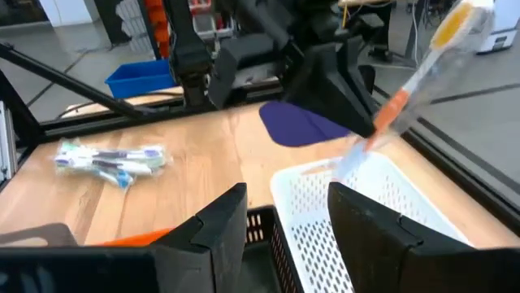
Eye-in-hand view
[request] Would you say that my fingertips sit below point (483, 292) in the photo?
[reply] no
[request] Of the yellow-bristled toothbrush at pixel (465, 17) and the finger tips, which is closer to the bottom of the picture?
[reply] the finger tips
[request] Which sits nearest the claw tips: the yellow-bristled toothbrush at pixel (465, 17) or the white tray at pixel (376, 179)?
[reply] yellow-bristled toothbrush
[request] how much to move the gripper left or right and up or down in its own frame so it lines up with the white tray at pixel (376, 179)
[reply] right by 135 mm, down by 98 mm
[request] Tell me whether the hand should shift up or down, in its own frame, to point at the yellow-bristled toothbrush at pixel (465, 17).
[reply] up
